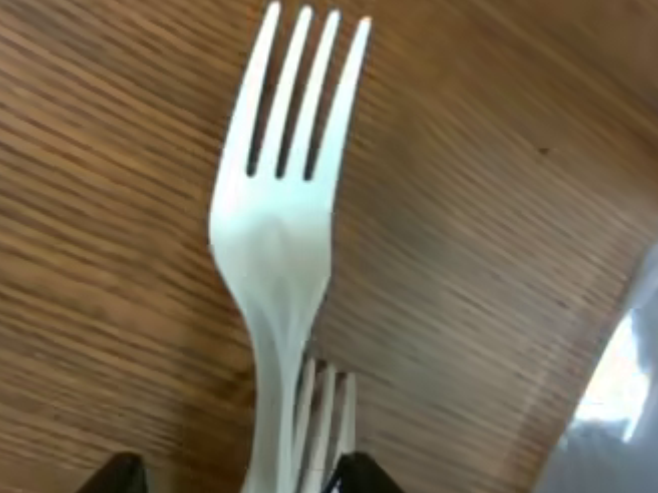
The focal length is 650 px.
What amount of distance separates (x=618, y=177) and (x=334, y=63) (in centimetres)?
8.5

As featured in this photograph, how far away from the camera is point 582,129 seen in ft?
0.55

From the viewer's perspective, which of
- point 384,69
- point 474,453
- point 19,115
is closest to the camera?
point 19,115

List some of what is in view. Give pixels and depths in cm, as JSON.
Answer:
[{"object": "white fork", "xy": [277, 235], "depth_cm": 13.5}]

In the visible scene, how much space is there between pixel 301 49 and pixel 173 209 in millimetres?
42

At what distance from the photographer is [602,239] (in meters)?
0.18

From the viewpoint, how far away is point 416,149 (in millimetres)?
149

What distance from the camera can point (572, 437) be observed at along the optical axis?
18.9 cm

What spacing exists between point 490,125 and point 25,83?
0.333 ft

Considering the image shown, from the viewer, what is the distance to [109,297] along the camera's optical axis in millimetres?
126

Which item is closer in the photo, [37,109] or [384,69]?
[37,109]

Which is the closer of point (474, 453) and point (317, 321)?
point (317, 321)

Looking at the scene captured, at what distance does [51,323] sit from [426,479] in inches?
4.06

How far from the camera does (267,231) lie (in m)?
0.13

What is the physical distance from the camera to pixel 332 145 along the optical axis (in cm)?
14.0

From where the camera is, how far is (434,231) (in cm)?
15.6

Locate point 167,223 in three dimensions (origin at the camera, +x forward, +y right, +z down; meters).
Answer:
(0.128, -0.033, -0.005)

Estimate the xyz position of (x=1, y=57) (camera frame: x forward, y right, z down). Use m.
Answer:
(0.109, -0.058, -0.034)
